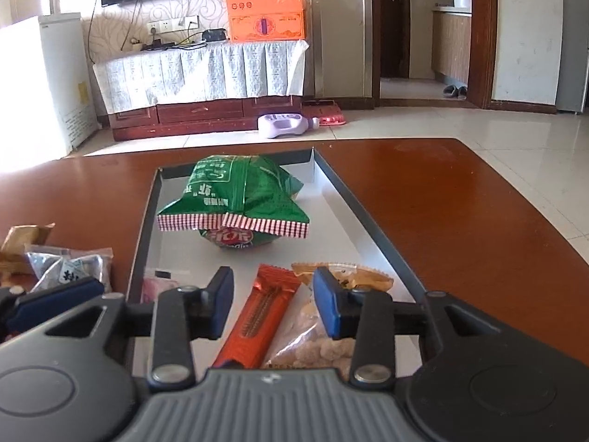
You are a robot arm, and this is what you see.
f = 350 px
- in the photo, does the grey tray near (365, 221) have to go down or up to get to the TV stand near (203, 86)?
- Up
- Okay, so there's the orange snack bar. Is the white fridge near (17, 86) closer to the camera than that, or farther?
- Farther
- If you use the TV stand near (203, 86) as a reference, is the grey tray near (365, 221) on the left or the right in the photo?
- Right
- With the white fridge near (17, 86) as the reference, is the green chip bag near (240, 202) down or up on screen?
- Down
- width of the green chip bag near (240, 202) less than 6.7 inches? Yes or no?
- Yes
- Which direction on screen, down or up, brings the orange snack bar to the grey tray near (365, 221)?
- Up
